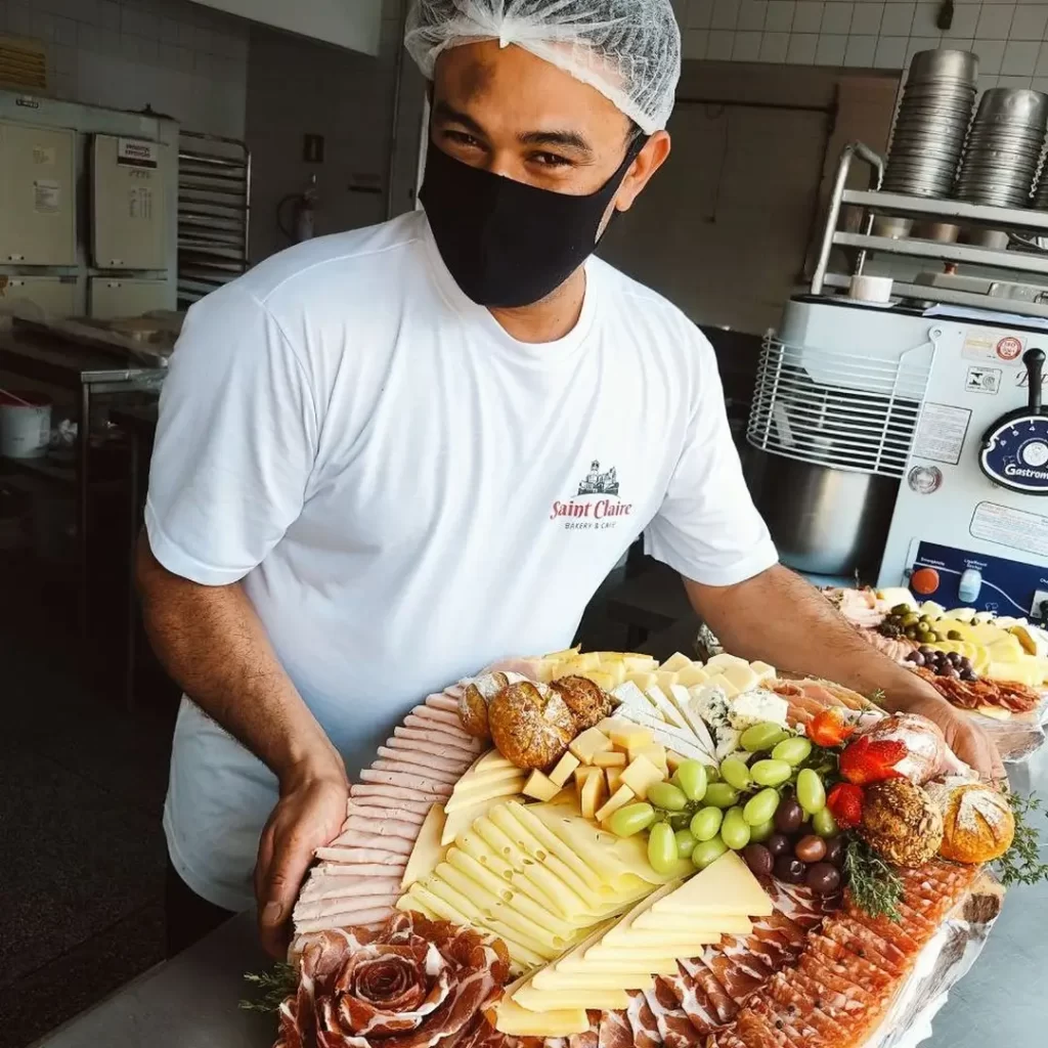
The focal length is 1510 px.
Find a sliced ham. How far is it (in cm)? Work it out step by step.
Pixel: (407, 783)
Endpoints: (360, 773), (450, 792)
Apparent span = sqrt((450 - 360)^2 + (792 - 773)^2) = 92 px
Real span: about 6.4 cm
Distance = focal length * real span / apparent span = 1510 * 6.4 / 92 = 105.0 cm
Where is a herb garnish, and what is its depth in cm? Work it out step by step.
Pixel: (872, 881)
Endpoints: (848, 840), (897, 921)
Apparent span = sqrt((897 - 848)^2 + (921 - 840)^2) = 95 px
Real span: about 6.2 cm
Distance = focal length * real span / apparent span = 1510 * 6.2 / 95 = 98.5 cm
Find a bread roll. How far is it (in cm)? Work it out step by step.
Pixel: (530, 725)
Endpoints: (499, 691), (560, 757)
Apparent span = sqrt((560 - 499)^2 + (757 - 691)^2) = 90 px
Real span: about 6.3 cm
Distance = focal length * real span / apparent span = 1510 * 6.3 / 90 = 105.7 cm
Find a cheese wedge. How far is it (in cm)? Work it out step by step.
Pixel: (717, 891)
Endpoints: (652, 905), (761, 887)
Apparent span = sqrt((761 - 652)^2 + (905 - 887)^2) = 110 px
Real span: about 7.2 cm
Distance = focal length * real span / apparent span = 1510 * 7.2 / 110 = 98.8 cm
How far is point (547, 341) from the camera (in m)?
1.18
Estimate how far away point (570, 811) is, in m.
1.05
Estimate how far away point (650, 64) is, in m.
1.12
